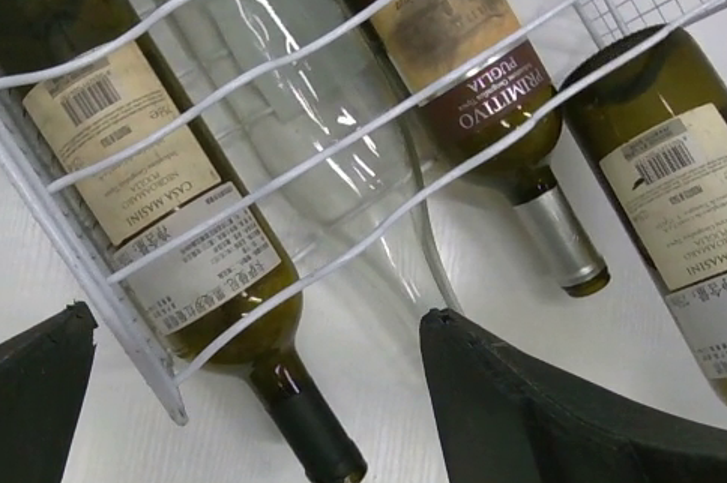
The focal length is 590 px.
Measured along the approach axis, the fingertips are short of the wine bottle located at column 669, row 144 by 13.9 cm.
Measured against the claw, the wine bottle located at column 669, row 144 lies right.
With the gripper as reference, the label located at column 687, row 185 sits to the right.
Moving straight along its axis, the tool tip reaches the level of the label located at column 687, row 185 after 12.1 cm.
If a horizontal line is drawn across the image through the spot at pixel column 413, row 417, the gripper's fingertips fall above it.
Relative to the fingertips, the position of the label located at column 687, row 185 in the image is higher.
